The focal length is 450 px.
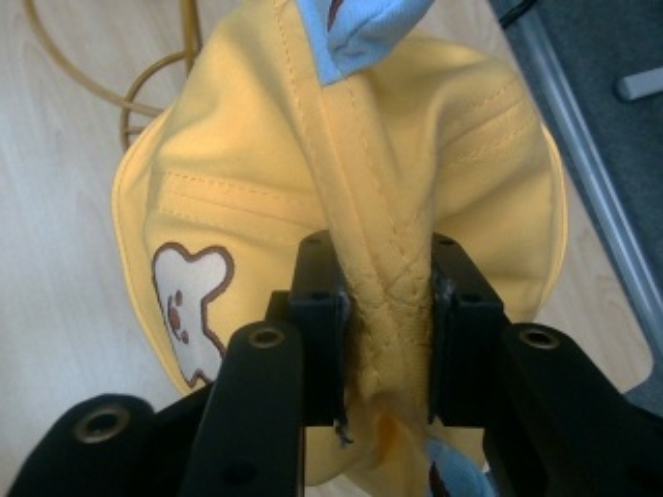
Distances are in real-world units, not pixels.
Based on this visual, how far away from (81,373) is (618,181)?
137.8cm

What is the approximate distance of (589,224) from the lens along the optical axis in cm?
49.2

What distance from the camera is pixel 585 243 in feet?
1.60

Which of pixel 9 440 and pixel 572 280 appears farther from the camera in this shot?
pixel 572 280

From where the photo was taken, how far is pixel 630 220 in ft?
4.08

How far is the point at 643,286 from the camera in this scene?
1.22 m

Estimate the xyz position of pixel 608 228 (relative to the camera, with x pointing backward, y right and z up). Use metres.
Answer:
(-1.226, 0.756, 0.054)

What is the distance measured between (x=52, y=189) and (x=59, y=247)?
52 millimetres

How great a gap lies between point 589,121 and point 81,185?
1.33 metres

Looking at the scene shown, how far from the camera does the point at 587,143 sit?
125.8 centimetres

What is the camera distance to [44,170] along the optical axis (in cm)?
38.8

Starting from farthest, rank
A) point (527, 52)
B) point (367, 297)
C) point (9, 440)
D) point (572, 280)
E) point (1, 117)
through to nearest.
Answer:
1. point (527, 52)
2. point (572, 280)
3. point (1, 117)
4. point (9, 440)
5. point (367, 297)

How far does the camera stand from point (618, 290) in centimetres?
48.6

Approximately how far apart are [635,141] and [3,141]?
148.6cm

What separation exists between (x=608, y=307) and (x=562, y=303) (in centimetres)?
5.7

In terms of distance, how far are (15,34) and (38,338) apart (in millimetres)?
273

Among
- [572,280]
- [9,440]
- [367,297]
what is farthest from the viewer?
[572,280]

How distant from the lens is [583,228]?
48.9 cm

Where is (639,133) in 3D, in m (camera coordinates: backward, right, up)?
(-1.299, 0.893, 0.334)

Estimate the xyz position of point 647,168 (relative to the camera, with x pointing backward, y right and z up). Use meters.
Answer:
(-1.283, 0.906, 0.229)

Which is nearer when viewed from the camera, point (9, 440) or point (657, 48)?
point (9, 440)

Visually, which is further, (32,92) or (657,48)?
(657,48)

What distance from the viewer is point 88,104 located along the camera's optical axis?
0.41 metres
